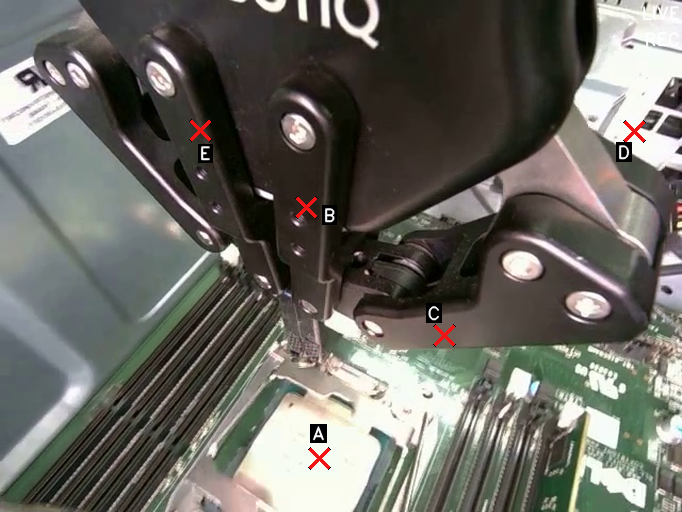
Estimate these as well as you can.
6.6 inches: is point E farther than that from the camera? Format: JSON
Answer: {"estimate": false}
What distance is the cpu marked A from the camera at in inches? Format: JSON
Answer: {"estimate_in": 5.9}
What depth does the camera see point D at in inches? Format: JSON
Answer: {"estimate_in": 8.4}
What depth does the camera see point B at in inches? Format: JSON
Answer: {"estimate_in": 3.4}
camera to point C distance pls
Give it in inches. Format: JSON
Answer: {"estimate_in": 4.1}
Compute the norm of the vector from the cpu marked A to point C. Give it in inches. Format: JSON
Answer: {"estimate_in": 3.1}
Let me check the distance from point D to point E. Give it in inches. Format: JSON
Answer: {"estimate_in": 8.8}
